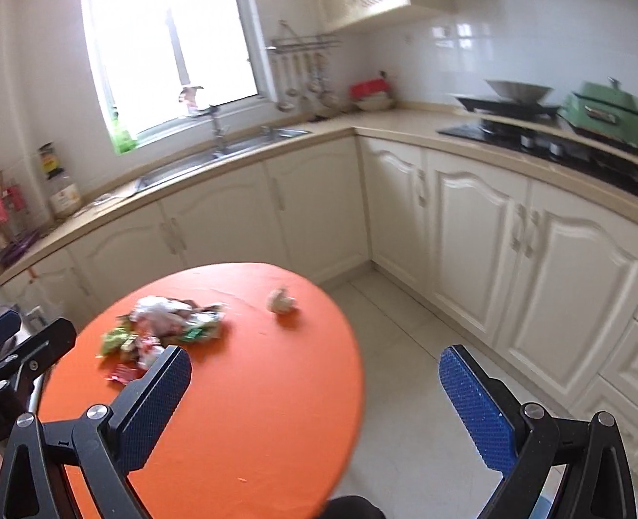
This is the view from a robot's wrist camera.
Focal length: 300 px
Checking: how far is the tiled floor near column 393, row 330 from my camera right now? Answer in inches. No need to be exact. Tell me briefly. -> 49 inches.
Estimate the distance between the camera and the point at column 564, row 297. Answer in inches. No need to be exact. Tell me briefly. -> Estimated at 24 inches.
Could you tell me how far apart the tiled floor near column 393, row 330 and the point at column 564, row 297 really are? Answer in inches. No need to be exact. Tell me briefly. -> Approximately 30 inches.
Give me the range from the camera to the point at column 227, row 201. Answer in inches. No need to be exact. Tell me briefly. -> About 43 inches.
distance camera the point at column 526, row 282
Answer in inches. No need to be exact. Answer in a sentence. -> Its depth is about 29 inches.
